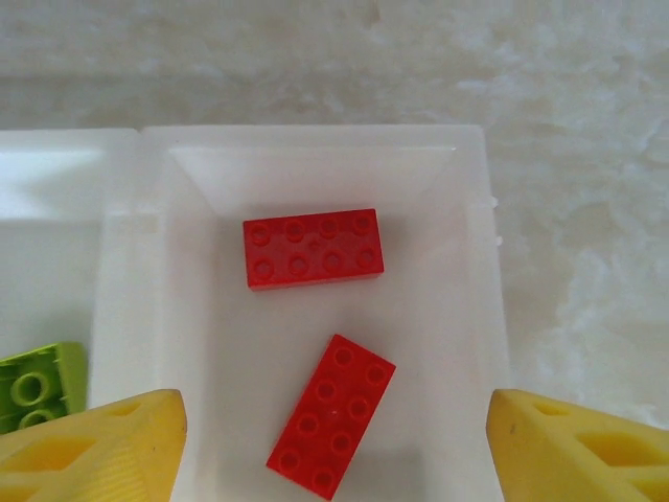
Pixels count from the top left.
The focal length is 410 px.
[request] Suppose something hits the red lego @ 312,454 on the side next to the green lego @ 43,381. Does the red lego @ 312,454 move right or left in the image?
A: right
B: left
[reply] A
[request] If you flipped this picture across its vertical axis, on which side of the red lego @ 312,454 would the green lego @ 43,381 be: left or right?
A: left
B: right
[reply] B
